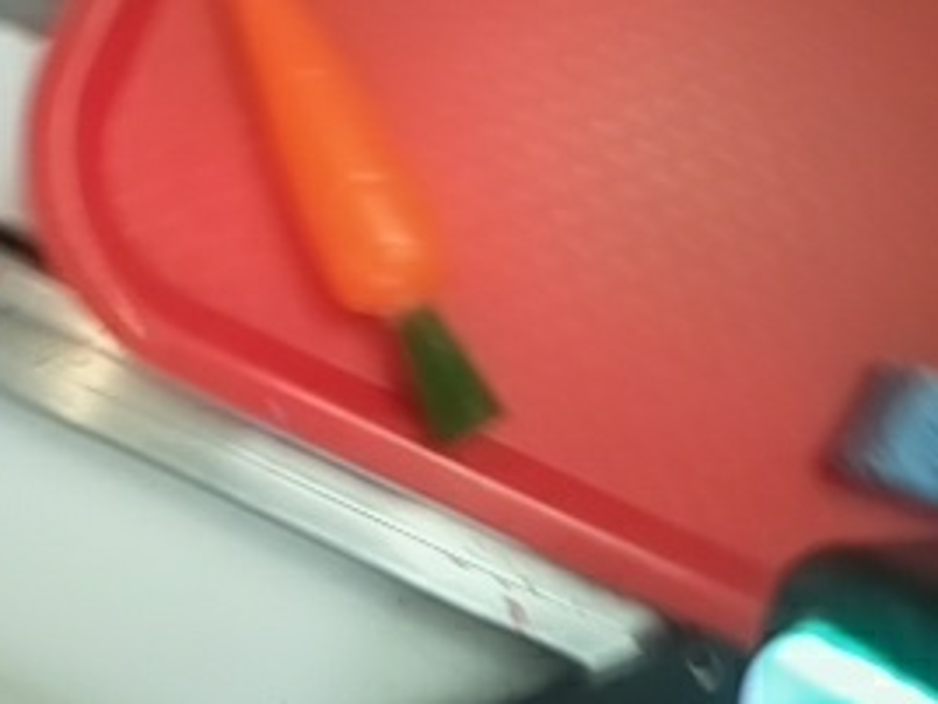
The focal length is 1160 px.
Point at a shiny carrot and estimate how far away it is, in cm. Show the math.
Location: (355, 204)
Edge pixels: (293, 213), (396, 162)
Apparent size = √((396 − 293)² + (213 − 162)²) = 115 px
Physical size ≈ 2.6 cm
Depth = focal length × physical size / apparent size = 1160 × 2.6 / 115 = 26.2 cm
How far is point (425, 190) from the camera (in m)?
0.278
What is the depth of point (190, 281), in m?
0.279
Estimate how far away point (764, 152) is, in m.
0.278
